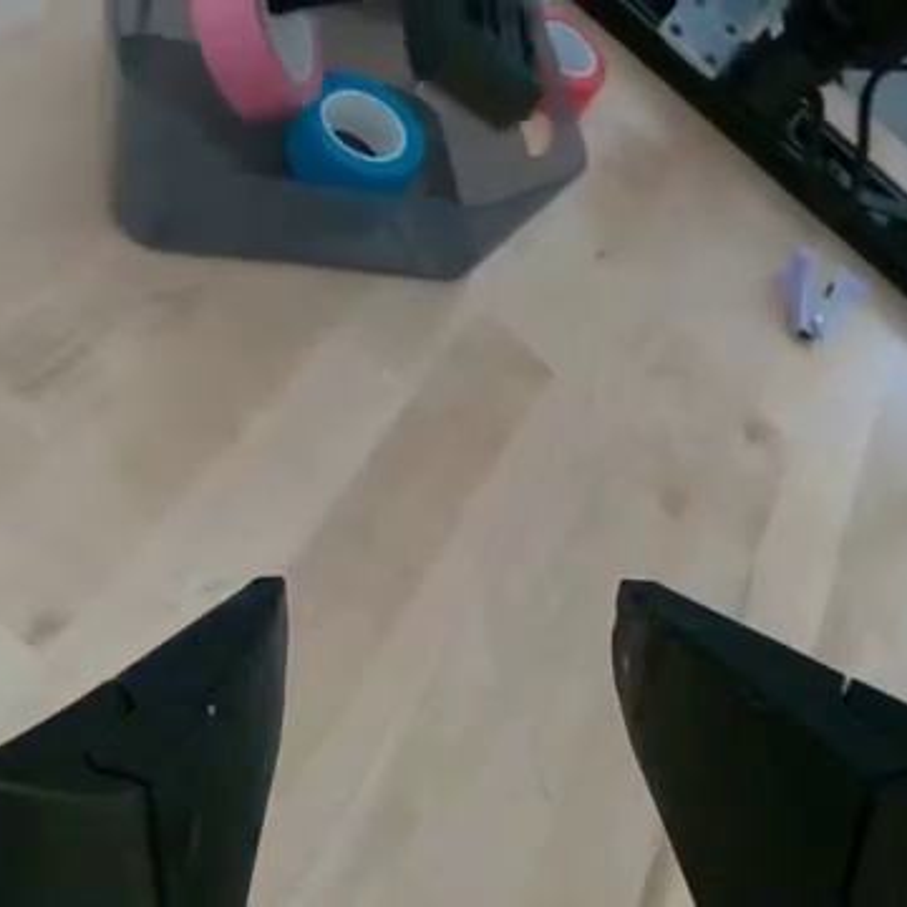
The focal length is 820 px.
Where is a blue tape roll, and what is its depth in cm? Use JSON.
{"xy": [353, 139], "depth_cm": 35.7}
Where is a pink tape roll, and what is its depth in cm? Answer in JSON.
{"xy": [258, 49], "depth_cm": 30.0}
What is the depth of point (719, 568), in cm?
39.9
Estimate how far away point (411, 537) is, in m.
0.337
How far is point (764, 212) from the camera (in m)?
0.546
